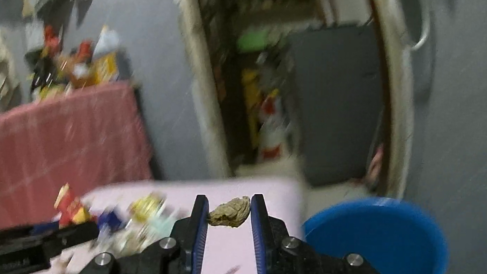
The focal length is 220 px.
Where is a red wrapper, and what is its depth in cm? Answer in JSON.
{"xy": [69, 206], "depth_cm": 15.0}
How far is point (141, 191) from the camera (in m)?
0.402
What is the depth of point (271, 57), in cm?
151.4
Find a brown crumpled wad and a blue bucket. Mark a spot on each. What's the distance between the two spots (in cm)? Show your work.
Brown crumpled wad: pixel (230, 214), depth ≈ 10.8 cm
Blue bucket: pixel (382, 241), depth ≈ 32.7 cm
Gap in the image plane ≈ 35.6 cm
Depth gap = 32.7 - 10.8 = 21.9 cm
Total distance = sqrt(gap in the image plane^2 + depth gap^2) = sqrt(35.6^2 + 21.9^2) = 41.8 cm
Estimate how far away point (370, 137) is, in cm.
96.8
